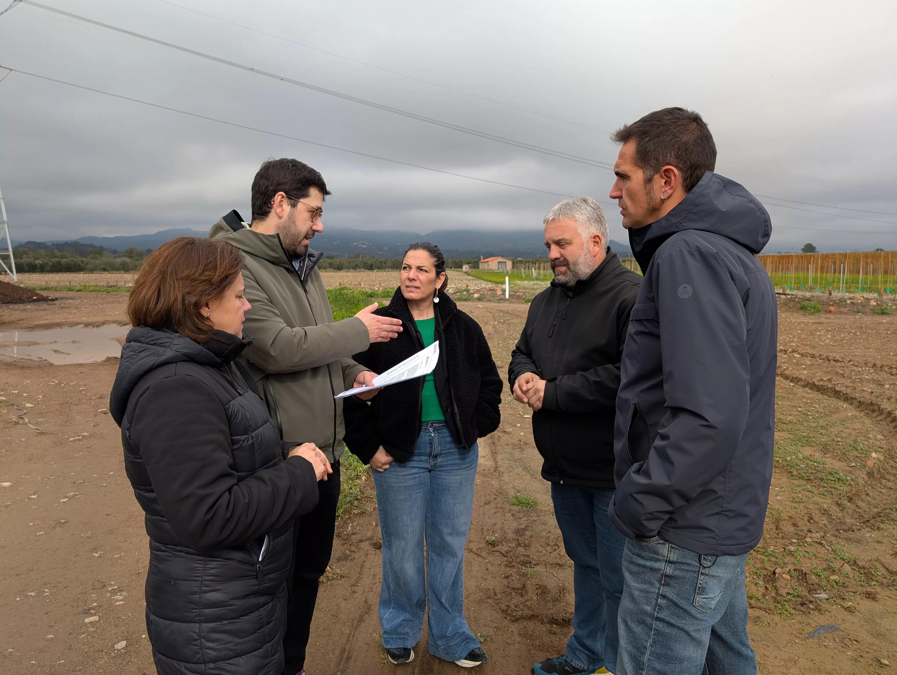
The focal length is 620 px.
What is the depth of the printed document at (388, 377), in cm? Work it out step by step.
Edges: (336, 398), (438, 342)
Actual span ~ 34.2 cm
Span in the image = sqrt((438 - 336)**2 + (398 - 342)**2) = 116 px
Distance from the camera = focal length * actual span / span in the image = 620 * 34.2 / 116 = 182.8 cm
